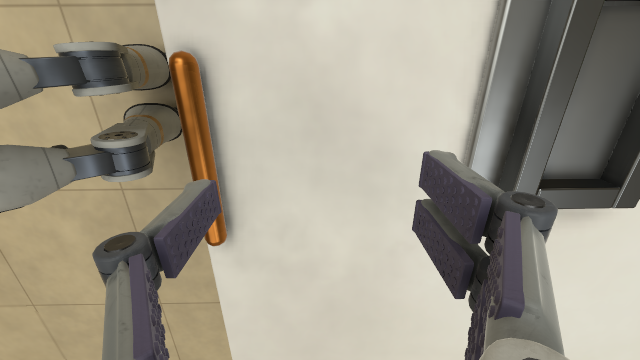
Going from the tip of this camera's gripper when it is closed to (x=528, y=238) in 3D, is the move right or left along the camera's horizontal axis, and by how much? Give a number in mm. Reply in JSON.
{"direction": "right", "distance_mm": 52}

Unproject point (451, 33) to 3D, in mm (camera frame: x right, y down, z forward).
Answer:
(86, -96, 177)

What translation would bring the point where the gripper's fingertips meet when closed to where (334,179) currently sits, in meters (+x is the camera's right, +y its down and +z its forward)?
(0.012, -0.011, 0.088)

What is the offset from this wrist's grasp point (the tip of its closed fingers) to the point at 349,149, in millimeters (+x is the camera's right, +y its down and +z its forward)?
(23, -34, 78)

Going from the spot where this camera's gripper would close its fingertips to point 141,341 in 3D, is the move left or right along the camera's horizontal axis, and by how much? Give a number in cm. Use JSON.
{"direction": "left", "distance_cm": 3.7}

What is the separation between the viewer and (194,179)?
20.0 cm

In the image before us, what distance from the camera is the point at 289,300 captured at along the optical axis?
27.2 cm

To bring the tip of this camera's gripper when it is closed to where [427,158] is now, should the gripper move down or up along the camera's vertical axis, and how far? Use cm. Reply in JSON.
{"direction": "up", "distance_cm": 2.0}

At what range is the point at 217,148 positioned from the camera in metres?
0.207

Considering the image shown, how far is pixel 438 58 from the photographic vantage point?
0.600 ft

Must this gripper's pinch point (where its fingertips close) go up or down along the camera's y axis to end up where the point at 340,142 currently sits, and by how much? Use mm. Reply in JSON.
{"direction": "up", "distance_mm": 39}

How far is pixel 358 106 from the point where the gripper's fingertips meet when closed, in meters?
0.095

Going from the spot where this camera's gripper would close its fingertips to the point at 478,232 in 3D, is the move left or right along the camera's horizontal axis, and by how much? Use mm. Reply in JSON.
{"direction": "right", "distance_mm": 54}

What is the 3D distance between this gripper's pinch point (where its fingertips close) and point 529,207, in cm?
8.0

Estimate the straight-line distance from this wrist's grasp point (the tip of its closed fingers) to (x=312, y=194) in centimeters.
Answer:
9.4

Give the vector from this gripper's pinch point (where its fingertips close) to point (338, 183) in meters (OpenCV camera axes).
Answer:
(0.016, -0.008, 0.090)

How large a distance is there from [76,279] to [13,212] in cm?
36.9

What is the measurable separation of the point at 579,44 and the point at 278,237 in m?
0.243

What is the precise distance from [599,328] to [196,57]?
0.469 metres

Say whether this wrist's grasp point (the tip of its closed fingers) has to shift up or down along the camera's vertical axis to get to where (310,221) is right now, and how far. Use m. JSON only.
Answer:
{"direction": "down", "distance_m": 0.025}
